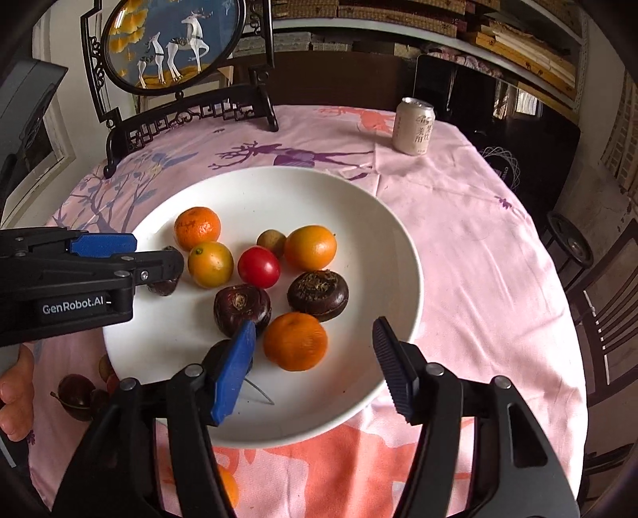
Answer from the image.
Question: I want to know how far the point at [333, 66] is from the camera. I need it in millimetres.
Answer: The depth is 813mm.

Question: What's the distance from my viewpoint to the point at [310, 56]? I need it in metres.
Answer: The point at [310, 56] sits about 0.798m away.

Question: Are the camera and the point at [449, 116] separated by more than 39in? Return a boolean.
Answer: True

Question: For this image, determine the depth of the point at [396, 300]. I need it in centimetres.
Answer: 16.0cm, roughly.

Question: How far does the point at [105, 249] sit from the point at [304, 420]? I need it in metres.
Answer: It comes to 0.174m.

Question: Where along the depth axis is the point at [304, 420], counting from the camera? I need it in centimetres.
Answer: The camera is 11.0cm from the point at [304, 420].

